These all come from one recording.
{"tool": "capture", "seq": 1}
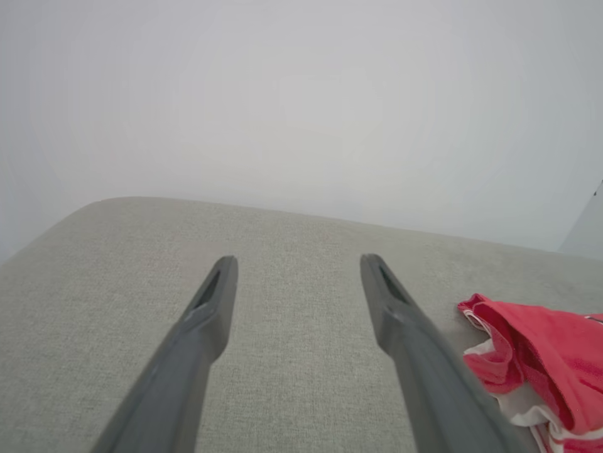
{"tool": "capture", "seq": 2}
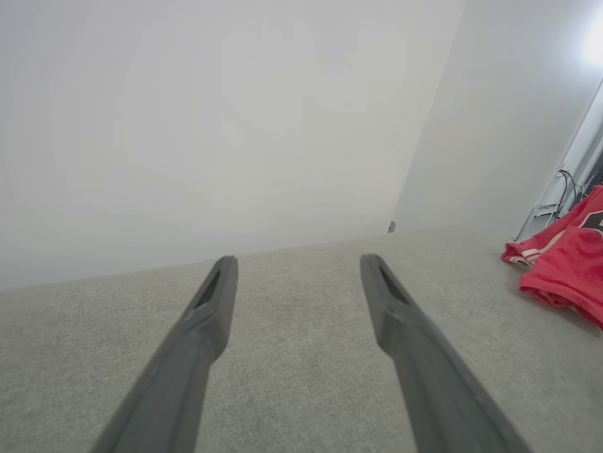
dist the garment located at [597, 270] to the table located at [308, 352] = 34.5 centimeters
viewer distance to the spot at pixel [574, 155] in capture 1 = 67.1 centimeters
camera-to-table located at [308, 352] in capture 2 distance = 22.8 centimeters
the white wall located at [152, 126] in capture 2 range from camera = 36.4 centimeters
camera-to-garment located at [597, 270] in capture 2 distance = 33.2 centimeters
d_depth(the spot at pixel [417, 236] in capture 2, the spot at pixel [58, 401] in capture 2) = 25.8 centimeters
